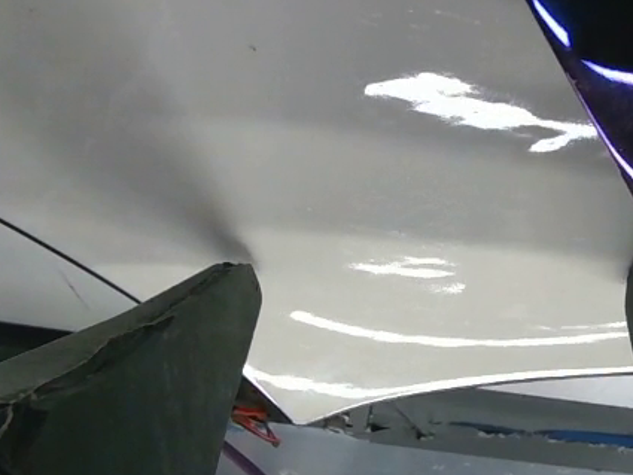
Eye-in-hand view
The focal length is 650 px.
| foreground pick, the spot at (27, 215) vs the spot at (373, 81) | the spot at (373, 81) |
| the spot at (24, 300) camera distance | 22.4 cm |
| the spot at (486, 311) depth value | 16.4 cm |
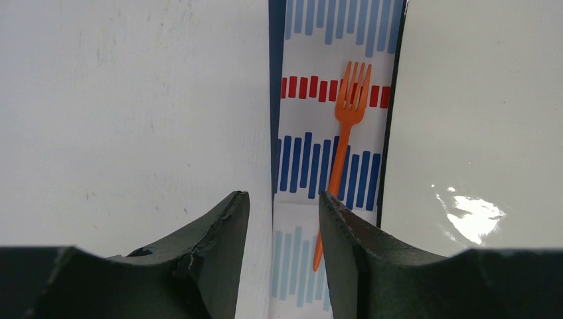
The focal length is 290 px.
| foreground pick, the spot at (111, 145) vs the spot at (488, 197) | the spot at (488, 197) |
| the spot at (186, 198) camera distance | 29.3 cm |
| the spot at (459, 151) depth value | 20.8 cm |
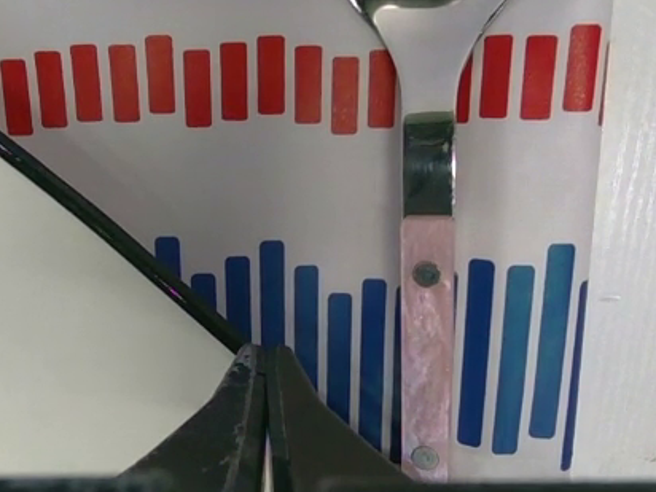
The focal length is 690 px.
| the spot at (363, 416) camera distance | 18.6 cm |
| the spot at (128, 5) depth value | 16.0 cm |
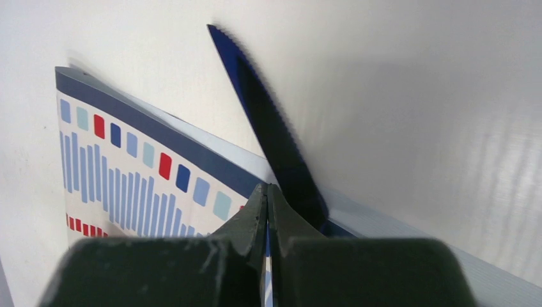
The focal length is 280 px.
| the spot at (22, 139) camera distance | 33.8 cm |
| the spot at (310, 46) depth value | 12.4 cm |
